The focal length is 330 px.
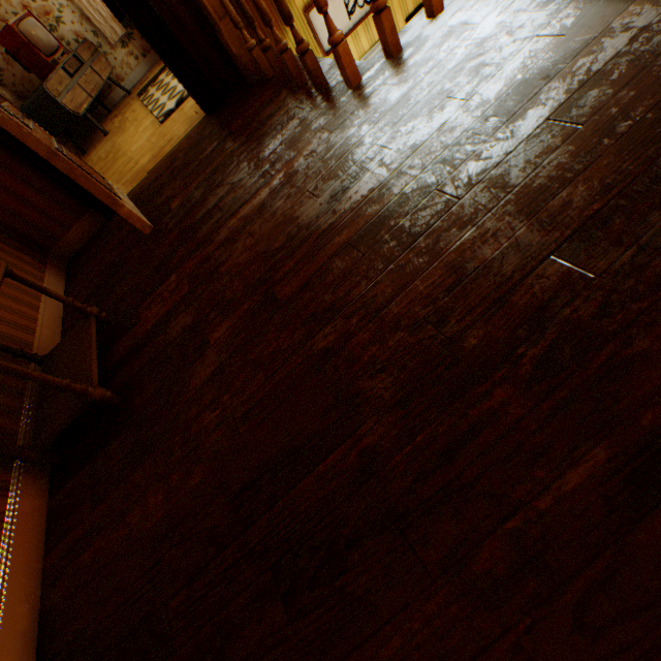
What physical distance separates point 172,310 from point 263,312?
2.44 ft

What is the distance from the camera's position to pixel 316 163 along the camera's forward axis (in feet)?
6.25

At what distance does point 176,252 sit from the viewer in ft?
7.48

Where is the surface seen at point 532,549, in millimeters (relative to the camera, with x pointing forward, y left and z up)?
(717, -438, -476)

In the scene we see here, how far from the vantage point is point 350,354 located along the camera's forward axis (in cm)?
118

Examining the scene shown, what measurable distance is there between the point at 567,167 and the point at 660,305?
1.85 ft

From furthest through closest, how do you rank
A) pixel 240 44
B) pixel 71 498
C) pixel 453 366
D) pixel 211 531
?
pixel 240 44 → pixel 71 498 → pixel 211 531 → pixel 453 366

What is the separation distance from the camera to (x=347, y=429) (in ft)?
3.47

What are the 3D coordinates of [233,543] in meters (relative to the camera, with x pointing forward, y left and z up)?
(1.07, 0.31, -0.69)

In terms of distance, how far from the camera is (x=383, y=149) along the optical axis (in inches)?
65.0

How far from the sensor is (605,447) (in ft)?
2.41

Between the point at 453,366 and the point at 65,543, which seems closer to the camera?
the point at 453,366

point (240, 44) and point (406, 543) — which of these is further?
point (240, 44)

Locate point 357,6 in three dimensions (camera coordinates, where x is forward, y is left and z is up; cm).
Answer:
(338, -28, 332)

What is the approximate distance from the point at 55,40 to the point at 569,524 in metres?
8.74

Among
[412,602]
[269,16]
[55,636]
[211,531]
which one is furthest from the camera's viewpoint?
[269,16]

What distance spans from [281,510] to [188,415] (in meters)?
0.66

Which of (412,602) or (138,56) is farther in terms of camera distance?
(138,56)

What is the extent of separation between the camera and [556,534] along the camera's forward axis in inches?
27.9

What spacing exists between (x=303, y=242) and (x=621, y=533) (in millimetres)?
1466

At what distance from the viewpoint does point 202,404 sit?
1442 mm

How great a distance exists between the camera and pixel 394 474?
3.04 feet

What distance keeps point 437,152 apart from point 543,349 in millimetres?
1008
